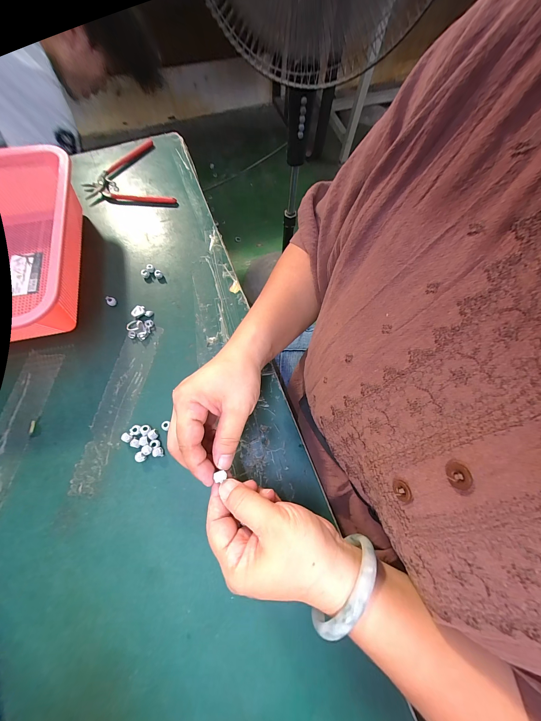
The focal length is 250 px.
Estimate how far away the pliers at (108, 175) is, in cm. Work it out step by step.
Edge pixels: (86, 199), (176, 199)
Actual size across the line of sight ≈ 14.4 cm
Size in the image = 176 - 86 = 90 px
Depth = focal length * actual size / size in the image = 250 * 14.4 / 90 = 40.0 cm
